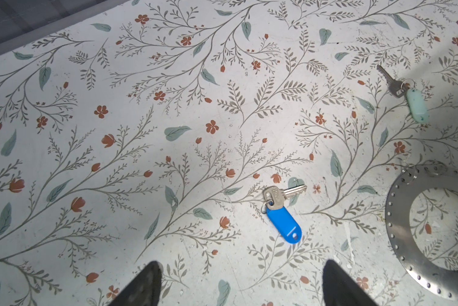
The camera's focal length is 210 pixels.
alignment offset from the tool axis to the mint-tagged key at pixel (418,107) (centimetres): 24.6 right / 1.7 up
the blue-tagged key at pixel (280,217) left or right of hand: right
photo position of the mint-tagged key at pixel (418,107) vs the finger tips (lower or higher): higher
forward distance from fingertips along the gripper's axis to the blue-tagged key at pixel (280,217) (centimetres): 11.5
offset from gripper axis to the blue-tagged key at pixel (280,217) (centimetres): 4.7 right / 7.5 down
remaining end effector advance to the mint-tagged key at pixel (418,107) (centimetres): 21.2
